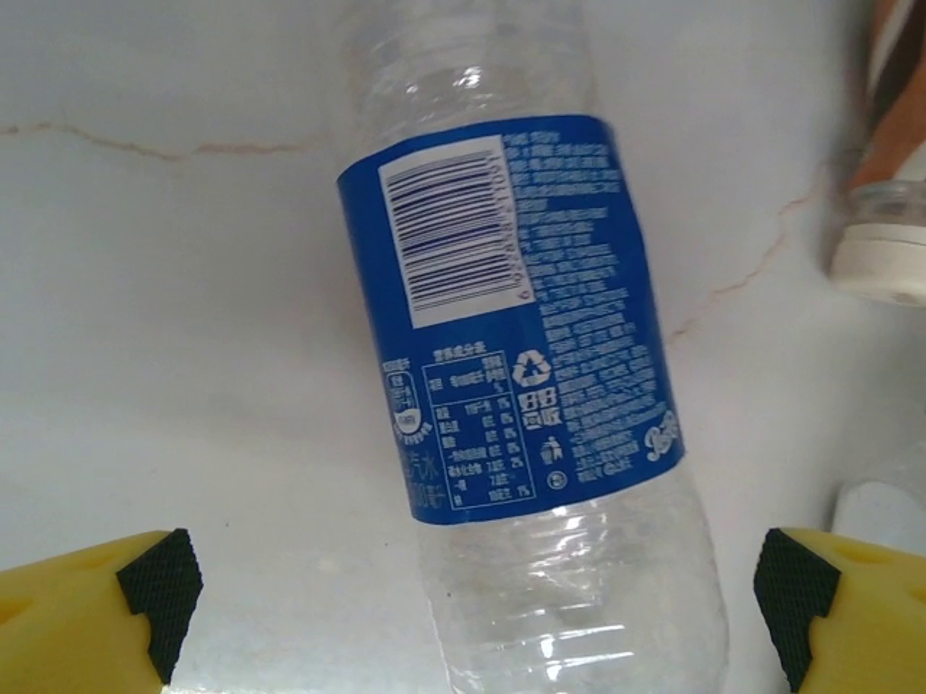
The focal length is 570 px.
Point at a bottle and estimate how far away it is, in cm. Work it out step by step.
Position in the image: (570, 571)
Endpoints: (383, 379), (655, 320)
Size in pixels = √((655 − 383)² + (379 − 320)²) = 278 px
Physical size ≈ 6.0 cm
Distance from the camera = focal length × physical size / size in pixels = 570 × 6.0 / 278 = 12.3 cm
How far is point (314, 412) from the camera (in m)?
0.153
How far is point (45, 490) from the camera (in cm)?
14.1
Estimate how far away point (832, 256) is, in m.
0.181
